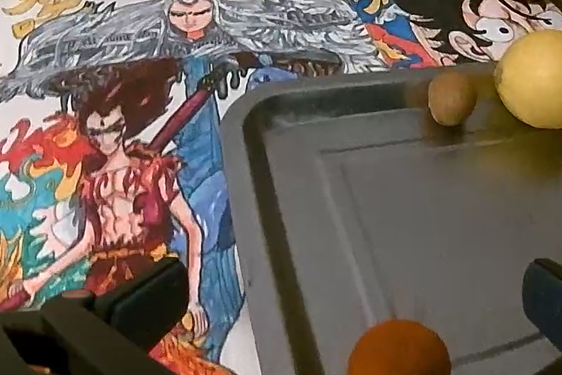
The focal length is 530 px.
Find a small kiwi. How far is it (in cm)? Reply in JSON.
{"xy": [451, 98], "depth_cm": 27.1}
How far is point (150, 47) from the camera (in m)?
0.295
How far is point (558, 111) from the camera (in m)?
0.266
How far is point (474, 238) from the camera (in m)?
0.227
